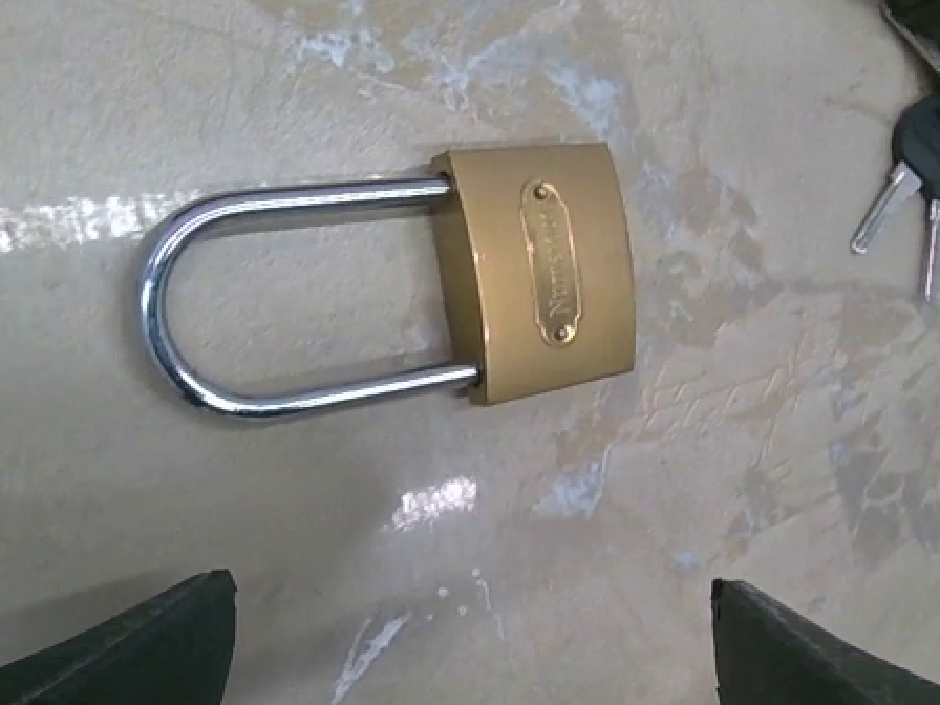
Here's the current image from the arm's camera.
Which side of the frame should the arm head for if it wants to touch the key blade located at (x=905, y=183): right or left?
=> Right.
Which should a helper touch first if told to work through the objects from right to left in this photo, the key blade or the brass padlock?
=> The key blade.
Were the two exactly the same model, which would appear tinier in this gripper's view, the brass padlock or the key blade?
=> The key blade.
